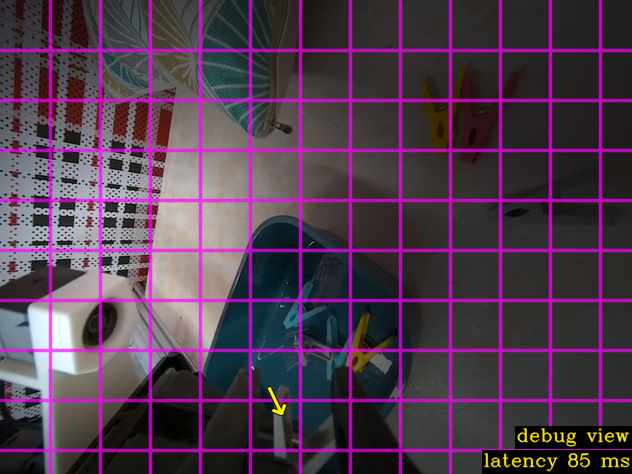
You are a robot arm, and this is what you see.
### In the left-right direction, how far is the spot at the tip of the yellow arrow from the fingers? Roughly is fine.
Left 1 cm

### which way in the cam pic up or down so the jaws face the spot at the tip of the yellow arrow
Down

